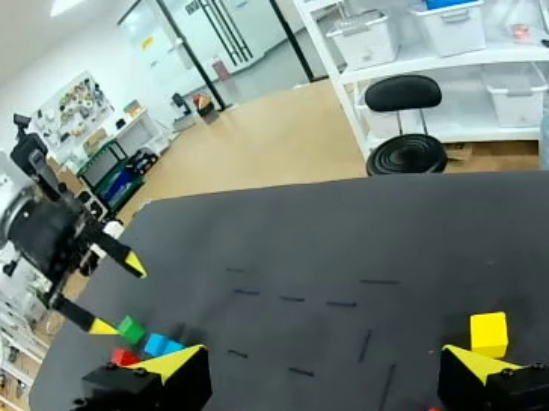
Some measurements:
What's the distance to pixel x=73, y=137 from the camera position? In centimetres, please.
387.3 cm

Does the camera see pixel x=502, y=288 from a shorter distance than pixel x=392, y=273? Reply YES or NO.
YES

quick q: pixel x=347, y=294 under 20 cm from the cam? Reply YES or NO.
NO

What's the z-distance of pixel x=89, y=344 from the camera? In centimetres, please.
53.7 cm

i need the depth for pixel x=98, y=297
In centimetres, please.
65.5 cm

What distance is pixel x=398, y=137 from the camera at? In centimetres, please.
120.4 cm

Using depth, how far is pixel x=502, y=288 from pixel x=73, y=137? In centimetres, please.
494.3 cm

